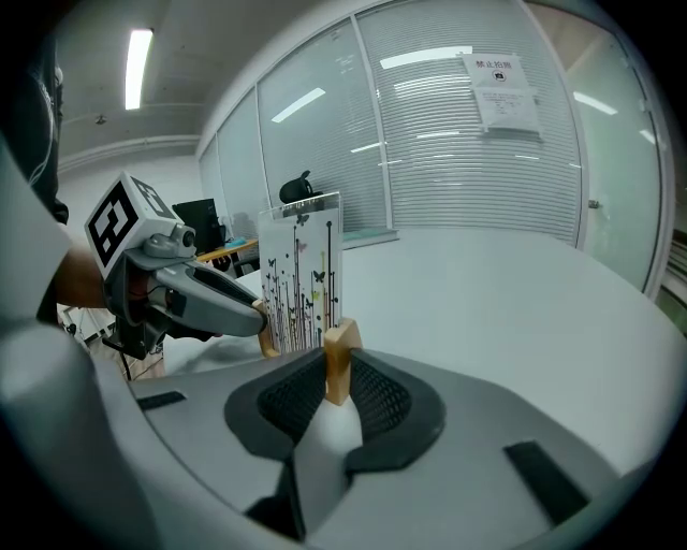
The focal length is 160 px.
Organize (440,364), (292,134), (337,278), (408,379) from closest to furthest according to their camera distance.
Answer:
(408,379)
(337,278)
(440,364)
(292,134)

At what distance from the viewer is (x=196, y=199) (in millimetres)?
2434

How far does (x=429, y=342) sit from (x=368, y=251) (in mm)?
383

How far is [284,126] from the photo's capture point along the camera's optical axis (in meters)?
1.048

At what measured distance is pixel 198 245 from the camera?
1186 mm

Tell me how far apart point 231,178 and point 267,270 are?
2.435 m

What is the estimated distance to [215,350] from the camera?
0.174 metres

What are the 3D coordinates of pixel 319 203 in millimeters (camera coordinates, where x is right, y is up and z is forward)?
(-16, 47, 106)

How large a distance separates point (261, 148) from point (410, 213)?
151.6 centimetres

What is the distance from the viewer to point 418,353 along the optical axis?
14.8 centimetres

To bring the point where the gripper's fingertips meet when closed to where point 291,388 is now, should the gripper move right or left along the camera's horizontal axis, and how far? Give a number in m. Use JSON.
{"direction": "left", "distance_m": 0.019}

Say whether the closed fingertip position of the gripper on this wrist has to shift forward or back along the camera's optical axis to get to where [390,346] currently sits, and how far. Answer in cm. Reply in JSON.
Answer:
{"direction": "forward", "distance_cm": 5.9}

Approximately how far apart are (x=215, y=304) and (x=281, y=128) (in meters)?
1.637

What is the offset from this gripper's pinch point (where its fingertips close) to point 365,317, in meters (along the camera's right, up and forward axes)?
(0.039, -0.010, 0.113)

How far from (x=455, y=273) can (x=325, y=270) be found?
303 millimetres

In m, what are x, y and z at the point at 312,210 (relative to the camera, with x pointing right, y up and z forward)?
(-0.020, 0.043, 0.108)

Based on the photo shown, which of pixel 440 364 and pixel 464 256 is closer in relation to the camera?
pixel 440 364

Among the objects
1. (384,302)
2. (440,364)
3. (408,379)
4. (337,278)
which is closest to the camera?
(408,379)

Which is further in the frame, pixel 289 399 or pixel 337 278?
pixel 337 278

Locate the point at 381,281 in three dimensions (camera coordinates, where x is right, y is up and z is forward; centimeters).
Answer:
(7.6, -1.9, 30.9)

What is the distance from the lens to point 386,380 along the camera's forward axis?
6.8 centimetres

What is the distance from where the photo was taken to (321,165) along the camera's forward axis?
1.039 m

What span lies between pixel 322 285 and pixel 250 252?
189.8 centimetres

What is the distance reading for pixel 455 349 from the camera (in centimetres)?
14.0

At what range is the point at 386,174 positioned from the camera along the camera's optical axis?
2.749ft

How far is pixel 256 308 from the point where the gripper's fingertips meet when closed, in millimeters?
81

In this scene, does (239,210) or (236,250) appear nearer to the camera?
(236,250)
